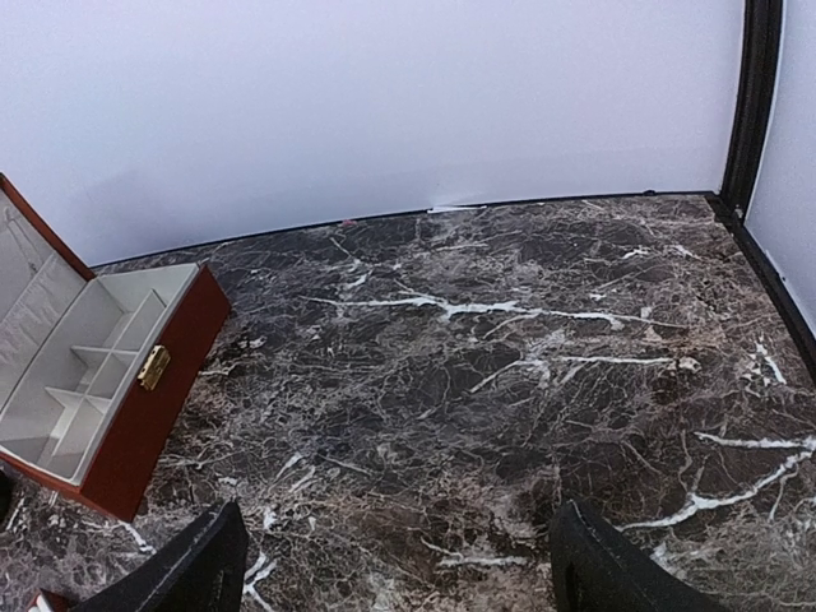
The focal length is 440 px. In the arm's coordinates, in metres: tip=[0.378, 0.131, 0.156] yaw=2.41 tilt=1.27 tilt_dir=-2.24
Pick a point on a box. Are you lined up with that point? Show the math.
Box: pixel (103, 353)
Spot straight below the gripper: (455, 605)
Offset right in the image ≈ -0.316 m
Offset up in the image ≈ 0.196 m
Image right, in the arm's axes = (cos(yaw), sin(yaw)) = (cos(2.41), sin(2.41)) = (-0.744, 0.668)
Image up, in the arm's axes = (-sin(yaw), cos(yaw)) = (-0.668, -0.744)
Move = offset right × image right + offset up × image up = -0.316 × (-0.744, 0.668) + 0.196 × (-0.668, -0.744) = (0.104, -0.357) m
New position = tip + move = (0.378, 0.131) + (0.104, -0.357) = (0.482, -0.226) m
Distance to move = √(0.104² + (-0.357)²) = 0.372 m
Lined up (within 0.02 m)? 0.372 ≥ 0.02, so no
